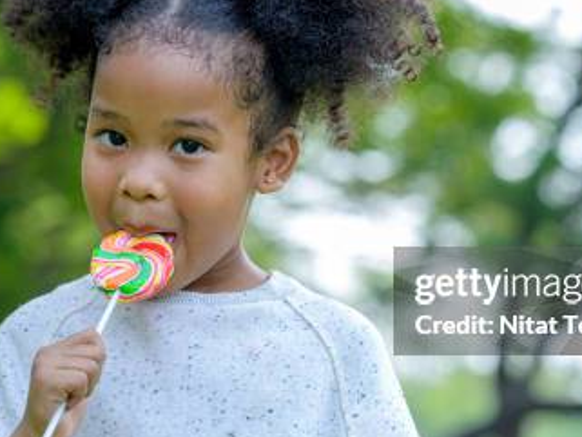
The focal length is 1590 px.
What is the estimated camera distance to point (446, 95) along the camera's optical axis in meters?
9.41

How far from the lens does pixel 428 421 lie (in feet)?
64.7

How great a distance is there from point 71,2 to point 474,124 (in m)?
7.42

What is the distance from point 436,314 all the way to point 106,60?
2774mm

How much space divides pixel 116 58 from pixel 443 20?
4.56 meters

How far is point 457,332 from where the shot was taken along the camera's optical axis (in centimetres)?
476

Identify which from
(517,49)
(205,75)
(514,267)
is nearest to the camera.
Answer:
(205,75)

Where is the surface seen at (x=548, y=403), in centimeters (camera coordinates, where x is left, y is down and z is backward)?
(-147, 105, -910)

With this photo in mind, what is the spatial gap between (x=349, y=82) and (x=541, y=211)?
281 inches

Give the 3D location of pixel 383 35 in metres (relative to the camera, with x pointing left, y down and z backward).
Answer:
(-0.13, -0.27, -2.31)

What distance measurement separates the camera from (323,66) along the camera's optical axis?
7.39 feet

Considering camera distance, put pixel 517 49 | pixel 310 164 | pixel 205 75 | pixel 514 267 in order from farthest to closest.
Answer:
pixel 310 164, pixel 517 49, pixel 514 267, pixel 205 75

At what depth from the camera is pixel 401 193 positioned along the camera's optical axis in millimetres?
10662

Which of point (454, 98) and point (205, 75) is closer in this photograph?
point (205, 75)

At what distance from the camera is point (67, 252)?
424 inches

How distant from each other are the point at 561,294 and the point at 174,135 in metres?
2.69

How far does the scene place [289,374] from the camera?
219 cm

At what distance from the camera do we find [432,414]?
20535 mm

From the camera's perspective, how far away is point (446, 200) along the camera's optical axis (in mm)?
10350

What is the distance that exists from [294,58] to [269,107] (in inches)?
3.2

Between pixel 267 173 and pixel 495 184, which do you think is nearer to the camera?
pixel 267 173

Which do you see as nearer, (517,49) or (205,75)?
(205,75)

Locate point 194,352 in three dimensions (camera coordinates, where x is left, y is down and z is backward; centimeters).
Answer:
(13, 18, -220)
